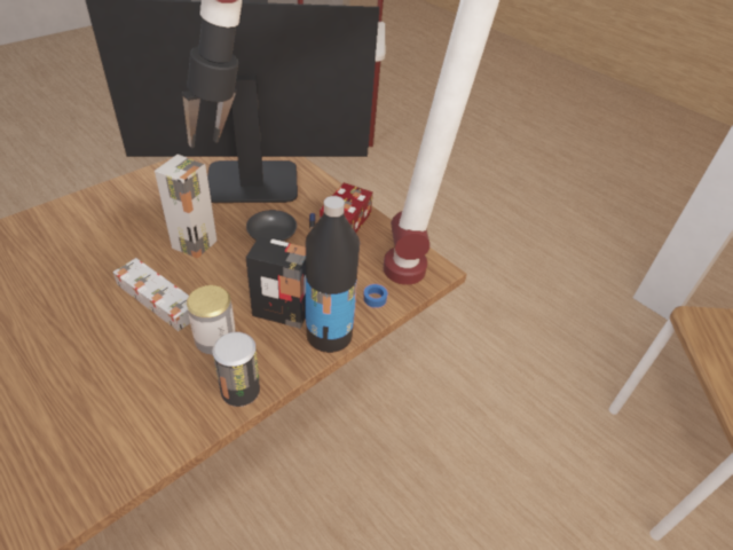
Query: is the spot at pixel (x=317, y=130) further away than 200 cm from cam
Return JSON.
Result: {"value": false}
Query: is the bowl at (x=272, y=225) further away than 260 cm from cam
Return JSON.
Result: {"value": false}
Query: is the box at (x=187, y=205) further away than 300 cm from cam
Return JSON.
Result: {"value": false}
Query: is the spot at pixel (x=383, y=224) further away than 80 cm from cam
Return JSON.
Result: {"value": true}
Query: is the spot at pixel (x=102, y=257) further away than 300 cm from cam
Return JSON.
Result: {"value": false}
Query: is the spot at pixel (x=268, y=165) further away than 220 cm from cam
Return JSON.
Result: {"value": false}
